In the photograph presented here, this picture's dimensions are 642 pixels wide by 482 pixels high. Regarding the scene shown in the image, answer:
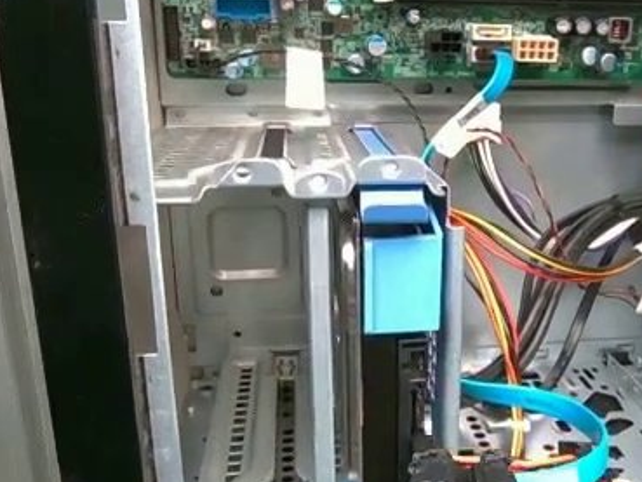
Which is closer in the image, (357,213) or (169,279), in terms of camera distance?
(357,213)

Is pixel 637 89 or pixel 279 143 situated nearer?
pixel 279 143

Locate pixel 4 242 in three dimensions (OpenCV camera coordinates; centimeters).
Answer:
(-14.5, 0.1, 33.9)

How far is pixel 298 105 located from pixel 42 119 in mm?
113

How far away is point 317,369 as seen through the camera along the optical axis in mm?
190

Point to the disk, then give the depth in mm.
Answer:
(397, 281), 182 mm

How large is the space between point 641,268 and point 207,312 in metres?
0.225

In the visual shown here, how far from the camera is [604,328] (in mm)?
361

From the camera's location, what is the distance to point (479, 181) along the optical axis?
329 mm

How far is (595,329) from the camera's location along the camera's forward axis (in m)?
0.362

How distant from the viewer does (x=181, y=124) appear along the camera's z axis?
0.319m

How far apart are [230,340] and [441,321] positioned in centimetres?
17.7

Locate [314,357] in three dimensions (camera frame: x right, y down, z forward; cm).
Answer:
(-0.2, 3.2, 19.0)

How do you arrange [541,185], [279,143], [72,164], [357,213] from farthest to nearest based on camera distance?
[541,185], [279,143], [357,213], [72,164]

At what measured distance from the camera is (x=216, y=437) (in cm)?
27.6

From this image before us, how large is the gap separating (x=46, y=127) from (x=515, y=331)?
0.197m

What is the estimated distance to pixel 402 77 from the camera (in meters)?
0.302

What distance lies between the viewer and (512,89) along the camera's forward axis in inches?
12.45
